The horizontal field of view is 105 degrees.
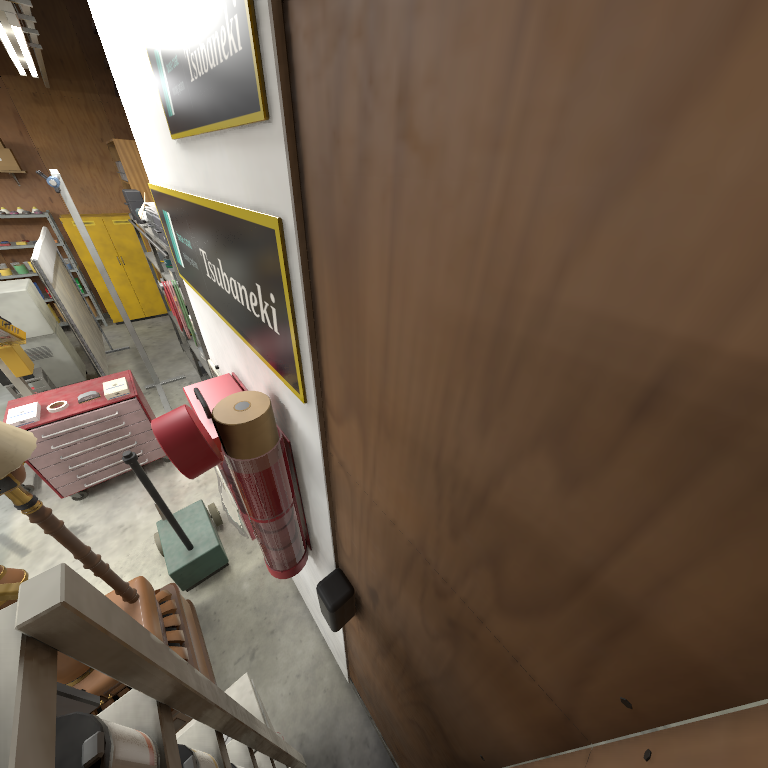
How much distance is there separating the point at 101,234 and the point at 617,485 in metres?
6.47

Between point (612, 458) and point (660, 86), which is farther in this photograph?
point (612, 458)

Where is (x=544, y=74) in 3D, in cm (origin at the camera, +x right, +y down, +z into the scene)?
(7.4, -14.2, 13.5)

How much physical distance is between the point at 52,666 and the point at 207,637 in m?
2.05

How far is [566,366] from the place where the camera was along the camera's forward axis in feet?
0.57

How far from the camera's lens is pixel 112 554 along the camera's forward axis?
6.770 feet

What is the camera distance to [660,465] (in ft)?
0.51

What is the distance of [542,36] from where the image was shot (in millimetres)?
131

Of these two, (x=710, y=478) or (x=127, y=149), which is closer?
(x=710, y=478)

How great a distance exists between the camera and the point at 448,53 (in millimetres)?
162

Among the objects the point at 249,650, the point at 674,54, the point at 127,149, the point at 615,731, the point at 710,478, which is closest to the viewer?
the point at 674,54

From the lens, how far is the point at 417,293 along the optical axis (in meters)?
0.24

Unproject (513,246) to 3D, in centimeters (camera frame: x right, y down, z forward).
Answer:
(7.6, -8.0, 17.2)

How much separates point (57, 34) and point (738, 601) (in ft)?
23.36

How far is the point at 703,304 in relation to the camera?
122 millimetres

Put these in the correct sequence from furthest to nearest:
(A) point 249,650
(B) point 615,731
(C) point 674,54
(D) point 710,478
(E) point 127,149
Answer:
(E) point 127,149
(A) point 249,650
(B) point 615,731
(D) point 710,478
(C) point 674,54

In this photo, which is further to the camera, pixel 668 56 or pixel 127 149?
pixel 127 149

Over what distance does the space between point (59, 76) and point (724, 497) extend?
7007 mm

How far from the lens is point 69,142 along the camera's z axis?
4.11 m

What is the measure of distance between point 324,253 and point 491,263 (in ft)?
0.68

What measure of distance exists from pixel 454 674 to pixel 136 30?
118.7 cm

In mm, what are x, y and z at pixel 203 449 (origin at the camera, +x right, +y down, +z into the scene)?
(-318, 116, 519)

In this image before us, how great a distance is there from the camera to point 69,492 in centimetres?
225.1
